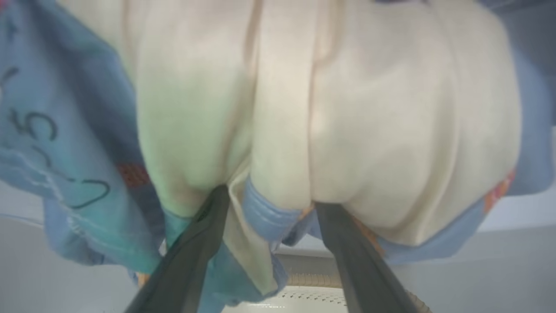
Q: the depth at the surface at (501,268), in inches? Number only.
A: 13.9
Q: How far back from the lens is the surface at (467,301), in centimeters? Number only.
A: 32.1
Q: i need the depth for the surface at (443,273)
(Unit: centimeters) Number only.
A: 33.9
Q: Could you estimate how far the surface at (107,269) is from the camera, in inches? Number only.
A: 11.6
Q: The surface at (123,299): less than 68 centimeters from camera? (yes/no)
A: Yes.
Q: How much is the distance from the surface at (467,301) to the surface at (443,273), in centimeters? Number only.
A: 5.2
